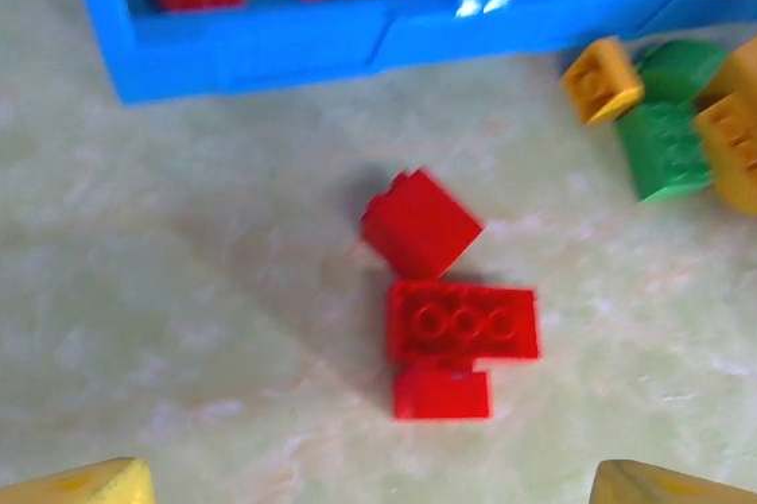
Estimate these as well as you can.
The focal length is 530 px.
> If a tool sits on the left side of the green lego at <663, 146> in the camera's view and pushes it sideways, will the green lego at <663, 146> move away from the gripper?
yes
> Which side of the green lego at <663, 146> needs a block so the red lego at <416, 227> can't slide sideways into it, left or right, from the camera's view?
left
